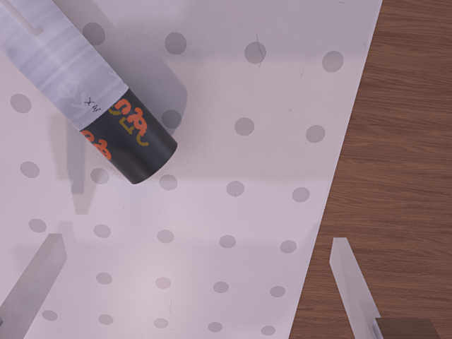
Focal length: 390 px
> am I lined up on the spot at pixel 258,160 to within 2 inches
yes
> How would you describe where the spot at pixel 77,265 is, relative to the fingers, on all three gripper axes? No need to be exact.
Move the gripper 2 inches to the left, 1 inch down and 1 inch forward.
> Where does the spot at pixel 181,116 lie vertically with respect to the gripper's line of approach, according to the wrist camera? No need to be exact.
It's 2 inches up.
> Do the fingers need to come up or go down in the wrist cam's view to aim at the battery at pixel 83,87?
It's up.
